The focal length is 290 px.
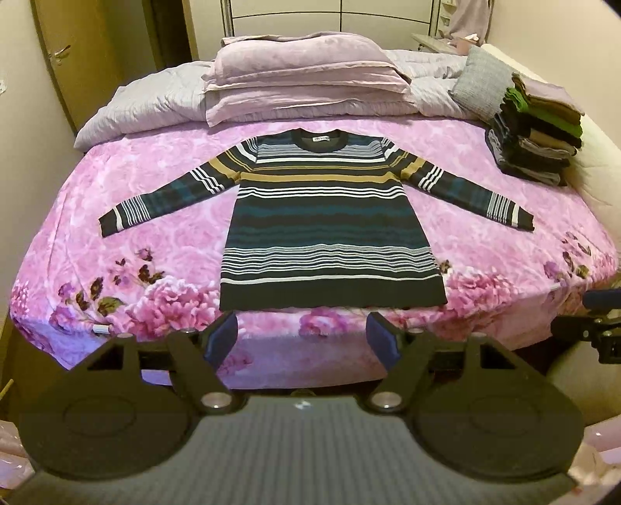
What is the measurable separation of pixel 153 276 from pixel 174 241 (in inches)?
4.12

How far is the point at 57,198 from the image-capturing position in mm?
729

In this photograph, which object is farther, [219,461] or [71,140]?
[71,140]

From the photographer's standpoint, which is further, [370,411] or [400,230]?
[400,230]

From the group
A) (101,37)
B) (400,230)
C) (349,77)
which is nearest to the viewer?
(400,230)

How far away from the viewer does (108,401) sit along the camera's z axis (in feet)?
0.168

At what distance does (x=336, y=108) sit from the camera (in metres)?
0.970

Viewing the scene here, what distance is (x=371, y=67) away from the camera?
0.851 meters

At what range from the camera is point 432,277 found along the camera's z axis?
0.552 metres

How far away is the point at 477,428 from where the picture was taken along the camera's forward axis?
0.044 metres

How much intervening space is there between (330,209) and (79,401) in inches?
26.03

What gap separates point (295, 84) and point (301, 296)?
2.482 ft

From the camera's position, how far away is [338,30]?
1894mm

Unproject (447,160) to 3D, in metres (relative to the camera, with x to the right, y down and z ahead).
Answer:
(0.484, -0.286, 0.846)

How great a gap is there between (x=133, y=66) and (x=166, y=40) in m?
0.522

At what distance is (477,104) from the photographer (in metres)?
0.927

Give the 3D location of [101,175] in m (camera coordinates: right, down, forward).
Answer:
(-0.715, -0.255, 0.826)

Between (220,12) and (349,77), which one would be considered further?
(220,12)

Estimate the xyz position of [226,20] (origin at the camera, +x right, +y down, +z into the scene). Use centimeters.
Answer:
(-60.3, -180.2, 171.8)

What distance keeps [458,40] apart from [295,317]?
211.7 centimetres

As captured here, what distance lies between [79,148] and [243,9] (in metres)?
1.707

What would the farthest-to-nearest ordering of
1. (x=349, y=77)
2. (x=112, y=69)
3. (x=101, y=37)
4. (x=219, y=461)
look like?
(x=112, y=69) > (x=101, y=37) > (x=349, y=77) > (x=219, y=461)

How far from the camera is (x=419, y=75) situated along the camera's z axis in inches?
42.54
